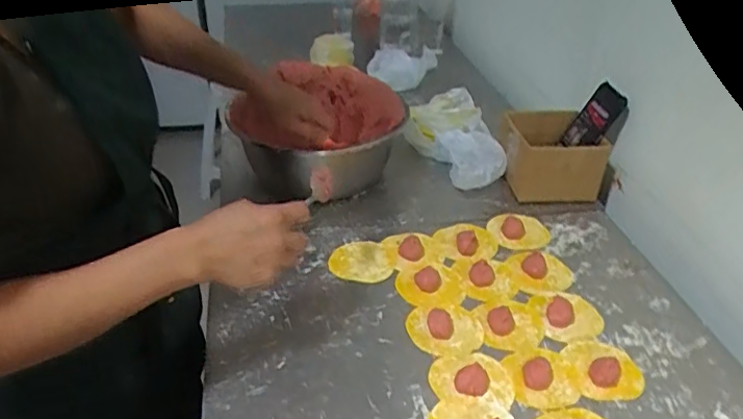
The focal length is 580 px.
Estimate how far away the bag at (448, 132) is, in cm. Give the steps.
Edge pixels: (434, 95), (486, 186)
True size ≈ 17.9 cm
Apparent size = √((486 - 434)² + (186 - 95)²) = 105 px
Depth = focal length × true size / apparent size = 580 × 17.9 / 105 = 98.9 cm
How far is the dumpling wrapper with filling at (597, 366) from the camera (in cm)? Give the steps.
Edge pixels: (559, 352), (643, 391)
True size ≈ 10.4 cm
Apparent size = √((643 - 559)² + (391 - 352)²) = 93 px
Depth = focal length × true size / apparent size = 580 × 10.4 / 93 = 64.9 cm
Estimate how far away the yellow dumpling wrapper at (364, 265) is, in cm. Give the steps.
Edge pixels: (327, 265), (393, 265)
True size ≈ 9.0 cm
Apparent size = 393 - 327 = 66 px
Depth = focal length × true size / apparent size = 580 × 9.0 / 66 = 79.1 cm
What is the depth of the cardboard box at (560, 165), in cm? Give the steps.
Edge pixels: (502, 145), (612, 145)
True size ≈ 18.4 cm
Apparent size = 612 - 502 = 110 px
Depth = focal length × true size / apparent size = 580 × 18.4 / 110 = 97.0 cm
